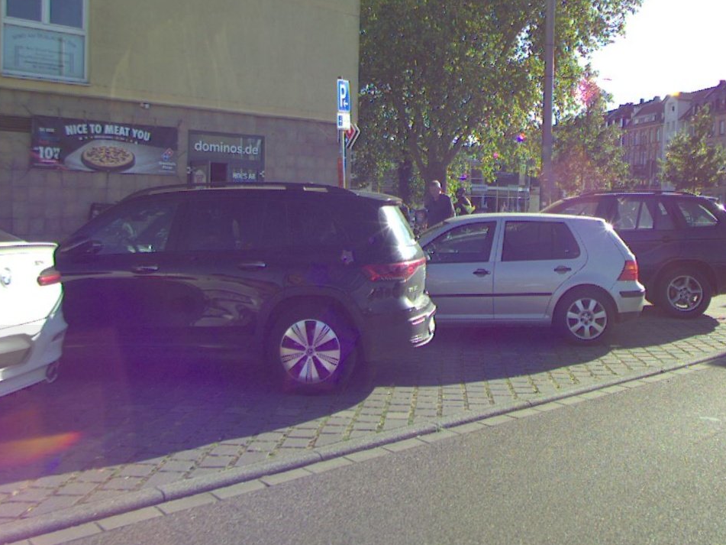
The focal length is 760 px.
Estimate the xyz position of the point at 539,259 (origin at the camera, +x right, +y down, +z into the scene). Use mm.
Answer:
(1973, -144, 8408)

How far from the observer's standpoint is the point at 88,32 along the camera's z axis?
49.4 feet

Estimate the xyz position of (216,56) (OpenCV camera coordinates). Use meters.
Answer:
(-3.26, -4.63, 16.76)

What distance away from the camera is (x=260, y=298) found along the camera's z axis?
6.30m

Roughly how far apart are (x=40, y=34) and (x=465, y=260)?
34.6 ft

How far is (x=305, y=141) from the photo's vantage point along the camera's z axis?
1853cm

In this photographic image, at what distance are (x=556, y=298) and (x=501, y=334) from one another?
2.72 ft

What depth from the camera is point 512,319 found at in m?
8.46

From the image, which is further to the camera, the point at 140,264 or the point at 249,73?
the point at 249,73

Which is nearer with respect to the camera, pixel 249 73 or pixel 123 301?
pixel 123 301

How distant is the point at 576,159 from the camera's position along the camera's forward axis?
94.7ft

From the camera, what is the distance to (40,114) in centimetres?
1465

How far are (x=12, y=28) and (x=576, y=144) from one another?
20426mm

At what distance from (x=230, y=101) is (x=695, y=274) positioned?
10.8m

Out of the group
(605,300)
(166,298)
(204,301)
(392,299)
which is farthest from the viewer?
(605,300)

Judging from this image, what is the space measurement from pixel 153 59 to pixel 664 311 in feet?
36.9

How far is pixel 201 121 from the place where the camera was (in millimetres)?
16773

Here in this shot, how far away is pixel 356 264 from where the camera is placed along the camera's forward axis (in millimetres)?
6149

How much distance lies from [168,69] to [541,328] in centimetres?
1052

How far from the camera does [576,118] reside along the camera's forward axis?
2887 centimetres

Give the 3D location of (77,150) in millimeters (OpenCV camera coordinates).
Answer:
(-5666, -2349, 15178)

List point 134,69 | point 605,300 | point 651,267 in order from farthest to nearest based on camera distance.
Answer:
1. point 134,69
2. point 651,267
3. point 605,300

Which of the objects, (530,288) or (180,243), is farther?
(530,288)
